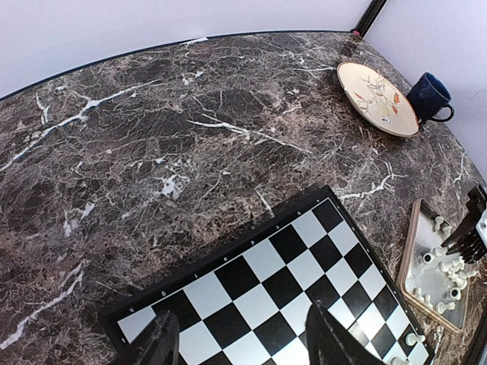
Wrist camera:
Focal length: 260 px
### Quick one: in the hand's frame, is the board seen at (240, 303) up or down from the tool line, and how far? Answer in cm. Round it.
10 centimeters down

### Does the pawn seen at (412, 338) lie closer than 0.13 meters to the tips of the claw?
no

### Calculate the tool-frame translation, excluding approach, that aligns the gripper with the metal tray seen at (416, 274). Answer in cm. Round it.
25 centimeters right and 15 centimeters down

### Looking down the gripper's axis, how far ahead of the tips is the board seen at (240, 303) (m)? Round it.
around 0.09 meters

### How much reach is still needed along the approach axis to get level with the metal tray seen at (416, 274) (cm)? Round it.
around 15 centimeters

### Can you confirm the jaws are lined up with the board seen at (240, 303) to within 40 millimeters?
no

